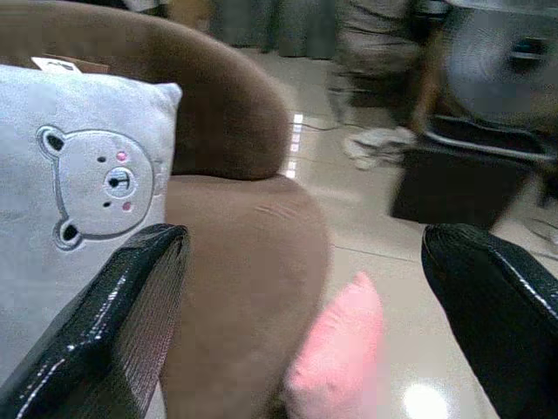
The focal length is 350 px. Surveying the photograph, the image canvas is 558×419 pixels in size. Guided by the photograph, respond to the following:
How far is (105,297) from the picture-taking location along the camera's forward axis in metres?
0.06

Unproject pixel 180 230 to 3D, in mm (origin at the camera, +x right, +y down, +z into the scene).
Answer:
(-28, 7, 102)

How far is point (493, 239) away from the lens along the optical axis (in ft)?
0.27

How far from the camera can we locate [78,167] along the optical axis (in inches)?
10.75

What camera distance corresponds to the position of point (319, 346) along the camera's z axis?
0.54 meters

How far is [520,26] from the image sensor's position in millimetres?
994

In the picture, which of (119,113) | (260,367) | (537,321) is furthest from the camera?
(260,367)

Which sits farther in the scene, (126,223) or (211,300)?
(211,300)

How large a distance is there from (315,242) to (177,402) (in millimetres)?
366

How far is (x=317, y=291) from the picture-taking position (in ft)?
2.02

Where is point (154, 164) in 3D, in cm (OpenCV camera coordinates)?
(-11.3, -3.8, 32.4)

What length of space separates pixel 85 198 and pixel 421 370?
0.89m

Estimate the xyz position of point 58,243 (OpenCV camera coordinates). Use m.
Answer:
(-0.168, 0.029, 0.271)

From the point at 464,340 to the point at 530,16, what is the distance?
1.24 metres

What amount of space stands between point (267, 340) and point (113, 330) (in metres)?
0.49

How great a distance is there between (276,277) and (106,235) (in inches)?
14.48

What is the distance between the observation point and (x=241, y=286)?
1.818 ft

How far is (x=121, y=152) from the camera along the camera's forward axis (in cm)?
29.9

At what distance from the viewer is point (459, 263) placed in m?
0.09

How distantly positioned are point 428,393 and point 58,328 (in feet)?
3.20

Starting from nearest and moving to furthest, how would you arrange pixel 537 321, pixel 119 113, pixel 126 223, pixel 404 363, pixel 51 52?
1. pixel 537 321
2. pixel 126 223
3. pixel 119 113
4. pixel 51 52
5. pixel 404 363

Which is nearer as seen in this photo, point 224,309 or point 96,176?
point 96,176
